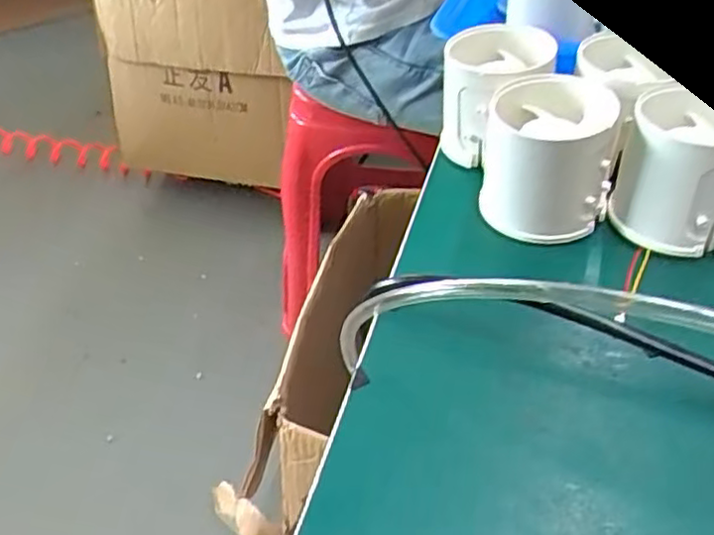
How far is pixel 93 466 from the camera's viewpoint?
107.6cm

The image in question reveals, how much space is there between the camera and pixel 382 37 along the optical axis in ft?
2.859

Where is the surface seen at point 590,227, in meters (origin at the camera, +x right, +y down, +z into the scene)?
(0.101, -0.017, 0.313)

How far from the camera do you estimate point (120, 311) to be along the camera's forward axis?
145.4 centimetres

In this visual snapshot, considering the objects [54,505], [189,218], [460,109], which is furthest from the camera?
[189,218]

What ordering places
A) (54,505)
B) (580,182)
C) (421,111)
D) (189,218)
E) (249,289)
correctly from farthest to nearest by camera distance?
(189,218) > (249,289) > (54,505) > (421,111) > (580,182)

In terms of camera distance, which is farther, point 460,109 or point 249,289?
point 249,289

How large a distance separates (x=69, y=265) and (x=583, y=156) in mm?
1435

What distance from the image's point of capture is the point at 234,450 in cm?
105.5

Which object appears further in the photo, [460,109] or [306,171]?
[306,171]

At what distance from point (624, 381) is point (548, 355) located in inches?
1.07

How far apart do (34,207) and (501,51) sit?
1551 millimetres

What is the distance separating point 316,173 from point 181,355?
43.0 centimetres

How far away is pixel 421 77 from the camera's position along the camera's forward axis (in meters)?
0.860

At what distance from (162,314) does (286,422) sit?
85.6cm

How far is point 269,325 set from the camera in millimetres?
1322

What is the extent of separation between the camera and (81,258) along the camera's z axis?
1.536 meters

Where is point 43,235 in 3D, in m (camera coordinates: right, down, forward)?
(-0.700, -0.072, 1.612)

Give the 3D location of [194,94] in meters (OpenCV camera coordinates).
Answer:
(-0.324, -0.346, 1.443)

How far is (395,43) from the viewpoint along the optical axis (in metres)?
0.860

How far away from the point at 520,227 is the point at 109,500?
907mm

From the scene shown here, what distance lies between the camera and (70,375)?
130.6 cm
